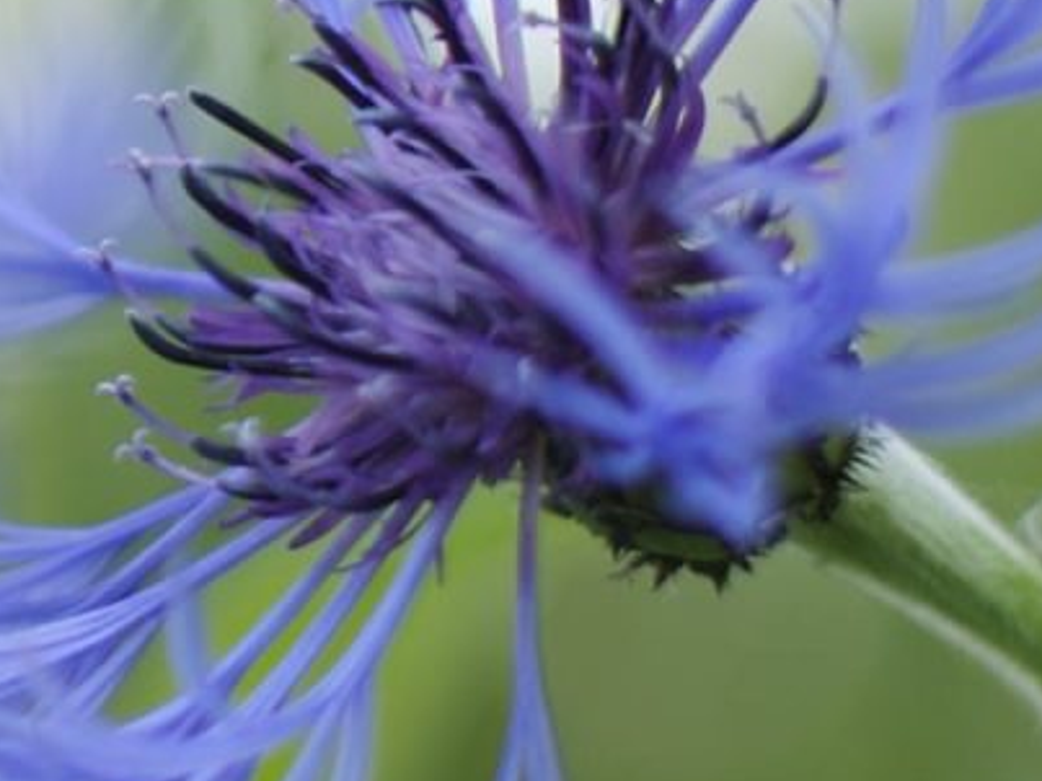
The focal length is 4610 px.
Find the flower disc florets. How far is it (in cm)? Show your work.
Location: (469, 259)
Edge pixels: (184, 440), (820, 94)
Size in pixels = sqrt((820 - 184)**2 + (440 - 94)**2) = 724 px
True size ~ 2.4 cm
Depth = focal length * true size / size in pixels = 4610 * 2.4 / 724 = 15.3 cm
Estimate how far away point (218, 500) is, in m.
0.157
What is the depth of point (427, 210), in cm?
14.9
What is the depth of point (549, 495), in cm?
14.5
